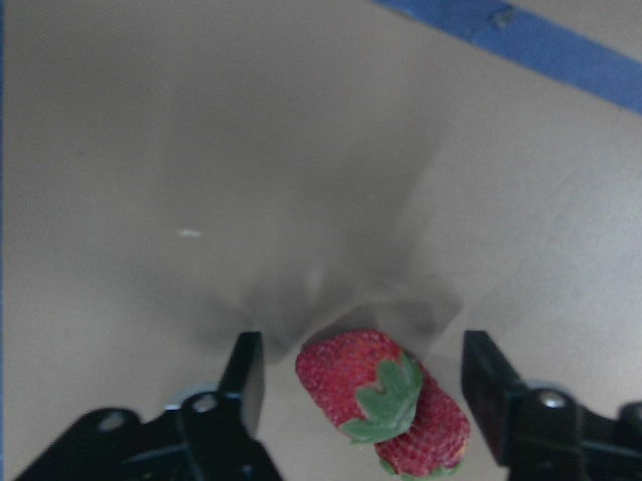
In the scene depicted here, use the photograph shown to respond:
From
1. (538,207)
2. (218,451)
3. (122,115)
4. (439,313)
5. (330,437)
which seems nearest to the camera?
(218,451)

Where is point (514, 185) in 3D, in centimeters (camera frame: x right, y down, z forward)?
(4.8, -1.4, 12.3)

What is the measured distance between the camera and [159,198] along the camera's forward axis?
119mm

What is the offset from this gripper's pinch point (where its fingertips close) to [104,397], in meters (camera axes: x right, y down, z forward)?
(-0.089, 0.016, 0.003)

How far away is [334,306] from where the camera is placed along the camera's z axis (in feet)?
0.472

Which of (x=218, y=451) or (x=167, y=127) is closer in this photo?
(x=218, y=451)

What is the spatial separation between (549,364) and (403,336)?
0.185ft

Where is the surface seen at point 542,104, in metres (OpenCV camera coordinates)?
(0.050, -0.032, 0.111)

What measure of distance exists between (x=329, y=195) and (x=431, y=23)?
0.046m

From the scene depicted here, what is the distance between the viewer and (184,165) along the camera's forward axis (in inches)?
4.50

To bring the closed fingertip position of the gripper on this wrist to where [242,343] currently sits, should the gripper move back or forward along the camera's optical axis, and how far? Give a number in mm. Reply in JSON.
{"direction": "back", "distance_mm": 18}

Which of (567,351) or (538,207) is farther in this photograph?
(567,351)

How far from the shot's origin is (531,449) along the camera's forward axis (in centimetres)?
8.2

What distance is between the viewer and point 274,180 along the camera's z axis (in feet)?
0.388

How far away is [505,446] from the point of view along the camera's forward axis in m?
0.114

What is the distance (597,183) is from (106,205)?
128 millimetres

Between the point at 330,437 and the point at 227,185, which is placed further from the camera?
the point at 330,437

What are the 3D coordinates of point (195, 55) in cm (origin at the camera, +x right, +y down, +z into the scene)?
(-2.9, -3.9, 10.0)

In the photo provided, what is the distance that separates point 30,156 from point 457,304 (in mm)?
123

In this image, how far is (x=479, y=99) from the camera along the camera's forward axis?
10.9 cm

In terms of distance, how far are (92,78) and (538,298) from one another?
0.447 ft

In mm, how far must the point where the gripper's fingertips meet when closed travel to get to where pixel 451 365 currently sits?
32

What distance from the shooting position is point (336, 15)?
97mm

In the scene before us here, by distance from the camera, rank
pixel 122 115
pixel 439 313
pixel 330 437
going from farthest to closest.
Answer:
pixel 330 437
pixel 439 313
pixel 122 115

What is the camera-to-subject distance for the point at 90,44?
3.84 inches

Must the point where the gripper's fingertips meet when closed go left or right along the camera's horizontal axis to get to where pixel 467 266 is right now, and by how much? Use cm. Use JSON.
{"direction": "right", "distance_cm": 2.9}

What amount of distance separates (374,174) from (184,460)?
0.076m
